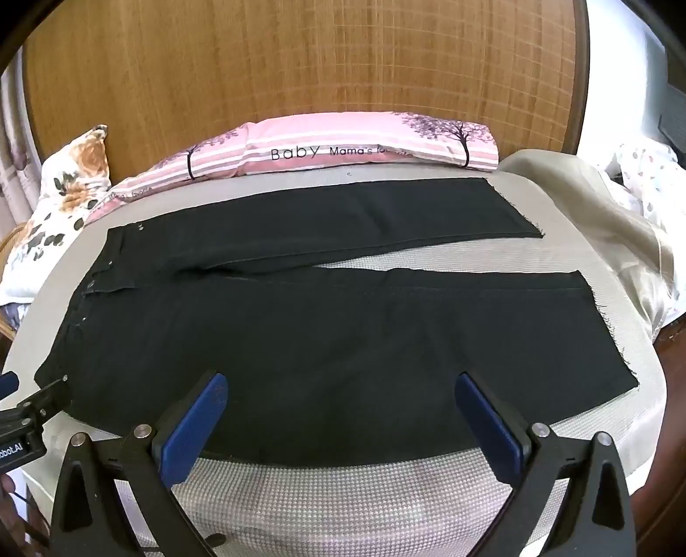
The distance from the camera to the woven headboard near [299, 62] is 48.2 centimeters.
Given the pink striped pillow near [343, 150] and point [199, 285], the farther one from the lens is the pink striped pillow near [343, 150].
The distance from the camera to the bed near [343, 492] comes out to 14.2 centimeters.
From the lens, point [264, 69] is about 48.8 centimeters away.
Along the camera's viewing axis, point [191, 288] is 28.3 centimeters out.
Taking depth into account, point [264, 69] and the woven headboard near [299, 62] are 8.7 centimeters apart.
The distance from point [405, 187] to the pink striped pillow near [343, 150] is 14.2 centimeters.
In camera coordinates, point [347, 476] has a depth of 15.2 centimeters.
